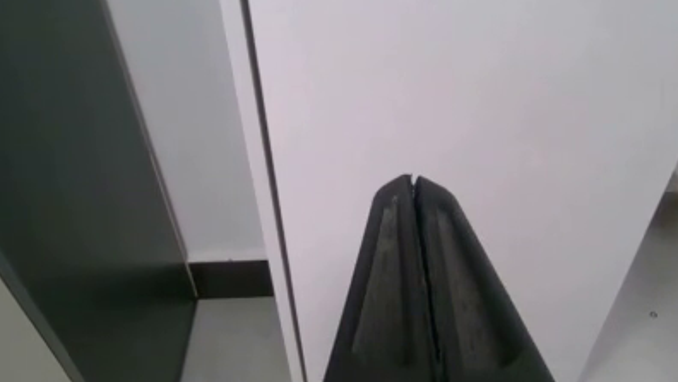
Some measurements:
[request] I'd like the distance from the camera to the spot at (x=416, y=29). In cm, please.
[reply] Maybe 26.9 centimeters.
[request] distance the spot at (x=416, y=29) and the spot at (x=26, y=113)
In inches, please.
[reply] About 11.4 inches.
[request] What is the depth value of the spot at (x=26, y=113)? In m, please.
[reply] I'd say 0.404 meters.
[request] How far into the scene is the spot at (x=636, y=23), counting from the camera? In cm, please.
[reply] Estimated at 26.8 centimeters.
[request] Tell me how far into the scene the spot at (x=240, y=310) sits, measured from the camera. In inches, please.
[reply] The camera is 29.9 inches from the spot at (x=240, y=310).
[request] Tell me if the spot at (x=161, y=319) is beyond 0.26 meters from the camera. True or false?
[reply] true
